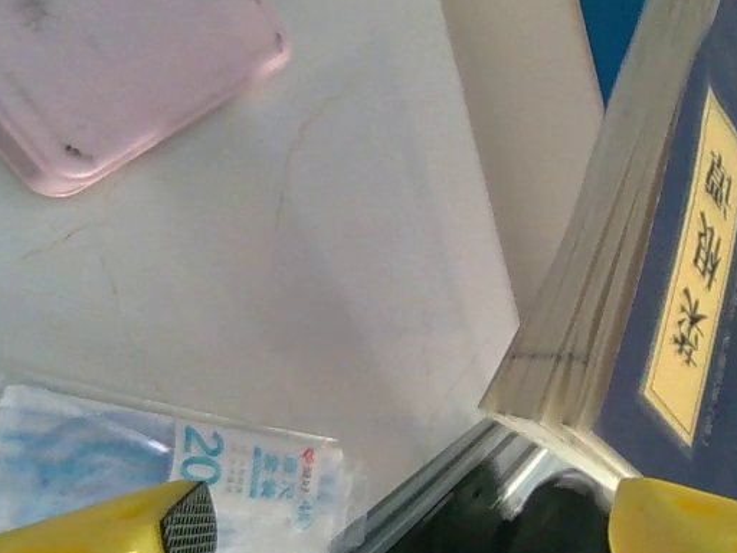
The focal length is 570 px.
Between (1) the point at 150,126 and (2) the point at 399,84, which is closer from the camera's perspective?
(1) the point at 150,126

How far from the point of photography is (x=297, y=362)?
386 millimetres

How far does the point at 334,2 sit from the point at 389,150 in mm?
131

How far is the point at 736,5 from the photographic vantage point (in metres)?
0.155

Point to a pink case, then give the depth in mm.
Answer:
(101, 54), 292 mm

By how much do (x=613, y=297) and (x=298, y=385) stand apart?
29.4 cm

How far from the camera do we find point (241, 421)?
1.130 feet

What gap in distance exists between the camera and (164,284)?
1.067ft

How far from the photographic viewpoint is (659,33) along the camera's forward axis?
5.59 inches

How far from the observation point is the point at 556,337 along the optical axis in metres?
0.117

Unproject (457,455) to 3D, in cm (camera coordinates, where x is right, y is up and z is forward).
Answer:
(8.1, -16.3, 50.4)

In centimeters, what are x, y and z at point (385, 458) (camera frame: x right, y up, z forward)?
(1.3, -14.1, 43.3)

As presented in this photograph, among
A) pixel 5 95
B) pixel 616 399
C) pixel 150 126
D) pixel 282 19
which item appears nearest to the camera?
pixel 616 399

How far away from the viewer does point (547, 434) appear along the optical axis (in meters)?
0.113

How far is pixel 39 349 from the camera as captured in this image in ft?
0.891

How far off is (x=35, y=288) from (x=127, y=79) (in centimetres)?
11.5

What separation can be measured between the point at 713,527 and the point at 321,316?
35.2 centimetres

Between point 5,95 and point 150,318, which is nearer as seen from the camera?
point 5,95
